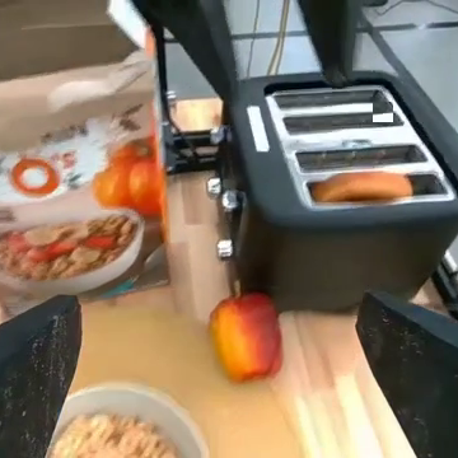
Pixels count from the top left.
What's the actual width across the apple at x=247, y=333?

6.9 cm

So how far away from us is the toast round at x=361, y=190 in this picture?

Roughly 38.1 cm.

What is the Euclidean distance between the toast round at x=361, y=190 and the apple at x=247, y=333?

It's about 17.3 cm.

the depth at the apple at x=247, y=333?

It's about 40.2 cm away.

